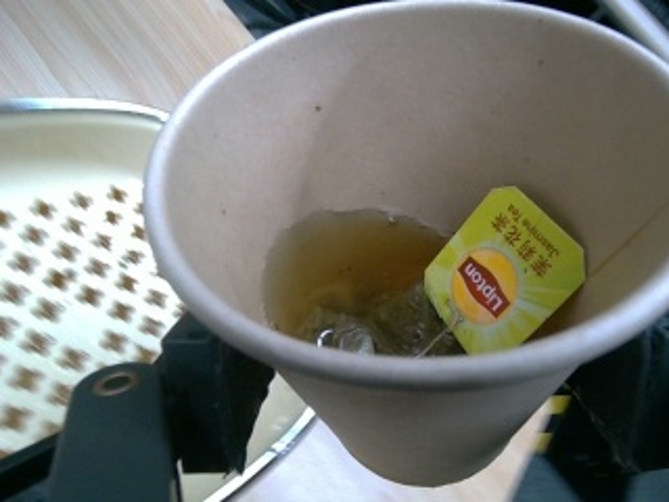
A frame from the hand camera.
[request] Guess how far the yellow Lipton tag located at (502, 270) is from the lens.
Options: 9.2 centimeters | 4.8 centimeters
[reply] 9.2 centimeters
[request] How far off is the cup located at (435, 134) from whoever took this picture?
Options: 10.1 centimeters | 21.3 centimeters | 4.7 centimeters | 45.1 centimeters
[reply] 10.1 centimeters
[request] Estimate the camera's range to the surface at (233, 436).
Options: 7.5 centimeters | 4.6 centimeters
[reply] 7.5 centimeters
[request] Find the distance between the surface at (563, 53) and the camera.
Options: 4.4 centimeters | 7.6 centimeters
[reply] 7.6 centimeters
[request] Looking at this photo, what's the depth of the surface at (182, 170)?
Options: 22.2 centimeters | 7.0 centimeters | 12.5 centimeters | 39.5 centimeters
[reply] 7.0 centimeters
[request] Judging by depth only, is the surface at (663, 193) nearer to the viewer than the surface at (283, 103)?
Options: No | Yes
[reply] Yes
